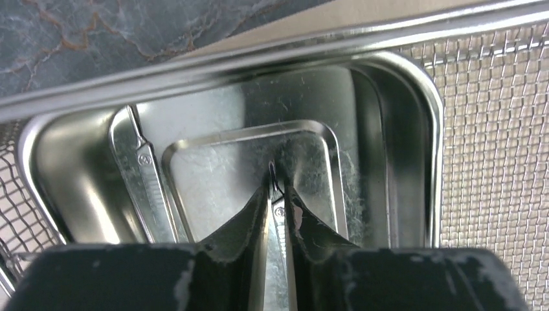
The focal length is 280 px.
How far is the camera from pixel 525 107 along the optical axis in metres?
0.135

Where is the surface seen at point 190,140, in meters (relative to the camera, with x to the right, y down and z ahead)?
(-0.048, -0.008, 0.152)

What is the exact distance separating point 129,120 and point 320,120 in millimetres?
100

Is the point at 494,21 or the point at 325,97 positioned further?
the point at 325,97

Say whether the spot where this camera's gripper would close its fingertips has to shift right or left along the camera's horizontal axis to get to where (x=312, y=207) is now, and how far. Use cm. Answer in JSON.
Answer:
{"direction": "right", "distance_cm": 2.1}

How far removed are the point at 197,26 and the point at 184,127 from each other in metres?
0.051

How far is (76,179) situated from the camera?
0.430 ft

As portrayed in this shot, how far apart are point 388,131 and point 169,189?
0.409ft

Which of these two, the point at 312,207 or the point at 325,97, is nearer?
the point at 325,97

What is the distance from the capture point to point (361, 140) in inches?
5.76

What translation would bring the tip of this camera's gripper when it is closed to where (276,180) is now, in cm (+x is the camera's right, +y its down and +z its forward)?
(0.0, -0.5, 0.8)

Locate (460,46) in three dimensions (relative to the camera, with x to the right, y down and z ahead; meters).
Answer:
(0.084, -0.051, 0.127)

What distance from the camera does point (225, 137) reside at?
0.150 m

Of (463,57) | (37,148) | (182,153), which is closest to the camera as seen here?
(37,148)

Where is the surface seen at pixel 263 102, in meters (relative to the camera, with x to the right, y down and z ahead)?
(-0.008, -0.028, 0.142)

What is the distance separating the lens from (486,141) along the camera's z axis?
14.2 cm

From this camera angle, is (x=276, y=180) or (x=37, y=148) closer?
(x=37, y=148)

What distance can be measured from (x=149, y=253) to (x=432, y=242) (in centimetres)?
14.2

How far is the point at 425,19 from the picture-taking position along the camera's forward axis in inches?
2.65

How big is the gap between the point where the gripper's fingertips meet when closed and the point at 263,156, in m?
0.020

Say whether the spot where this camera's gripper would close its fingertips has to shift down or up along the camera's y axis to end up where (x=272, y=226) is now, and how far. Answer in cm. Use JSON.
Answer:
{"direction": "down", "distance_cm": 2.3}

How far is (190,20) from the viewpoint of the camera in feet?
0.445

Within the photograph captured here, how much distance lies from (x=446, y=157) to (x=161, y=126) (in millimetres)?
152

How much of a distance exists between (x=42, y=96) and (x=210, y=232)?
114 millimetres

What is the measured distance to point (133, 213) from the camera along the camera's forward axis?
16.4 centimetres

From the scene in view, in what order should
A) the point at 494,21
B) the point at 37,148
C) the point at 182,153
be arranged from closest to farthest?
the point at 494,21 → the point at 37,148 → the point at 182,153

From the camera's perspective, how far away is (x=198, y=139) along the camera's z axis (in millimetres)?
151
